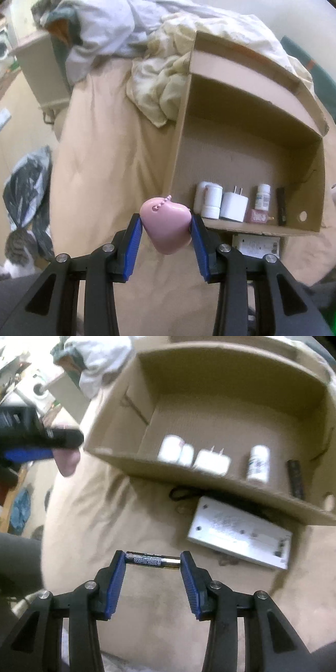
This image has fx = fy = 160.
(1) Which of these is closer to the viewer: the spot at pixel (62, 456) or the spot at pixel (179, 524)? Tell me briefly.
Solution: I'd say the spot at pixel (62, 456).
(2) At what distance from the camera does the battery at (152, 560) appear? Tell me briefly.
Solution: That's 11 cm.
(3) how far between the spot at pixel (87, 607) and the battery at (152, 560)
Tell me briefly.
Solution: That's roughly 6 cm.
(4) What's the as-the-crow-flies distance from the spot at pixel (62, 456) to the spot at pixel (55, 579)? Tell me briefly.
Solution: Around 21 cm.
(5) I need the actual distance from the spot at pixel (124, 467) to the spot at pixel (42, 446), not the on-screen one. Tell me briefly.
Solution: ~11 cm
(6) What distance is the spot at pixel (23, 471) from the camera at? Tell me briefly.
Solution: 93 cm or so.
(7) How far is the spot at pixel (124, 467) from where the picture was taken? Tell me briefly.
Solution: The camera is 19 cm from the spot at pixel (124, 467).
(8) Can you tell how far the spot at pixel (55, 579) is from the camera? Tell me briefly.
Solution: Somewhere near 19 cm.
